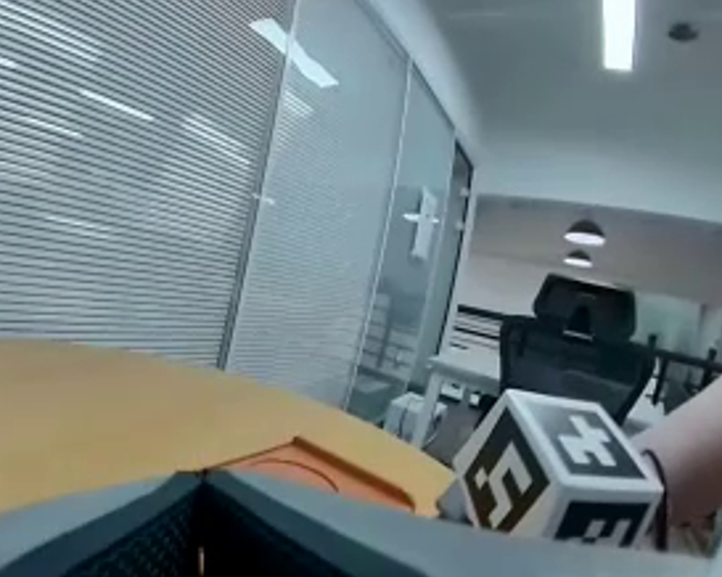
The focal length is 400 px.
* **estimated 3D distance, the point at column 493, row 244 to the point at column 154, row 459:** 19 ft
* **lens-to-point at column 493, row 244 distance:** 19 ft
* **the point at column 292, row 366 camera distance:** 6 ft
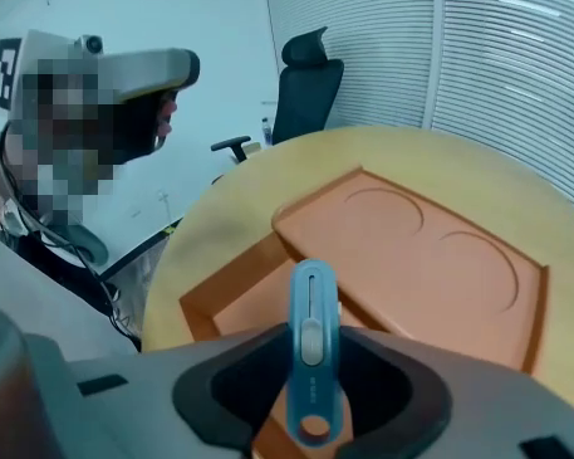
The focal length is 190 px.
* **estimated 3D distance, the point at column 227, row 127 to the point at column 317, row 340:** 6 ft
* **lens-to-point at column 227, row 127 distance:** 5 ft
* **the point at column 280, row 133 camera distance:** 4 ft
